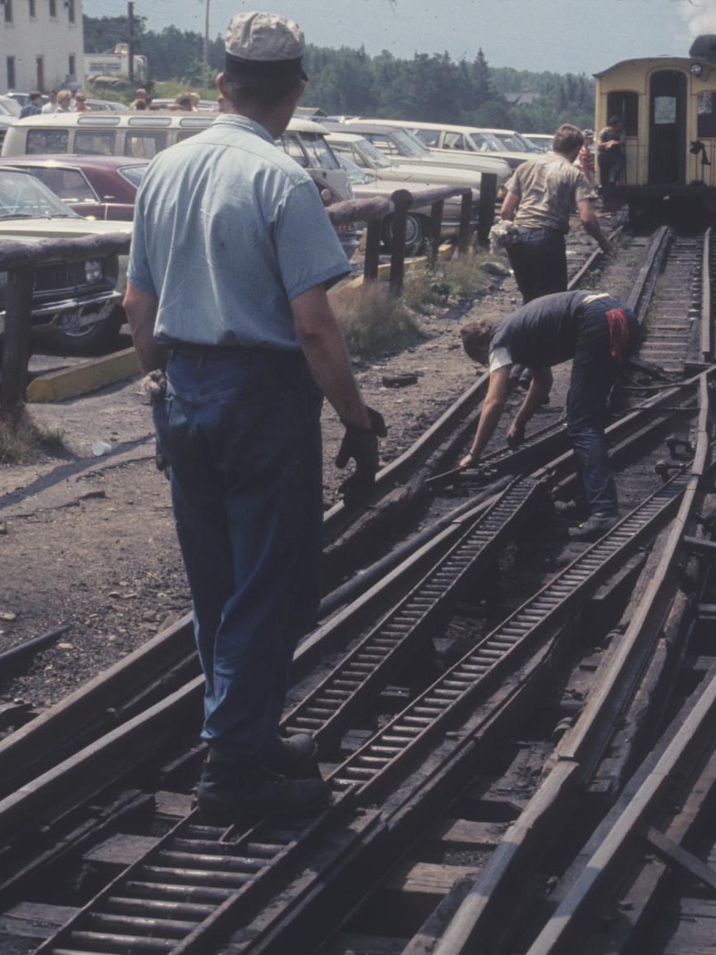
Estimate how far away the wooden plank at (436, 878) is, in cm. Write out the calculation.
Opposite edges: (393, 876), (472, 883)
True size: about 21.4 cm
Size in the image = sqrt((472 - 393)^2 + (883 - 876)^2) = 79 px
Focal length: about 1500 px
Depth = focal length * true size / size in the image = 1500 * 21.4 / 79 = 406.3 cm
